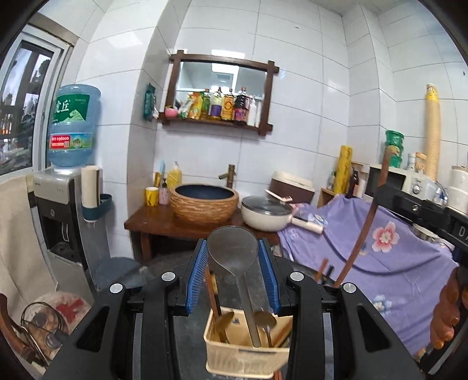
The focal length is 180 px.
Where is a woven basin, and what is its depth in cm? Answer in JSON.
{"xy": [197, 203], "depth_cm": 81.2}
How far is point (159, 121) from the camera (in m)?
1.081
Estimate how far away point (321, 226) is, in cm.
79.5
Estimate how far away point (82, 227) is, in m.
0.591
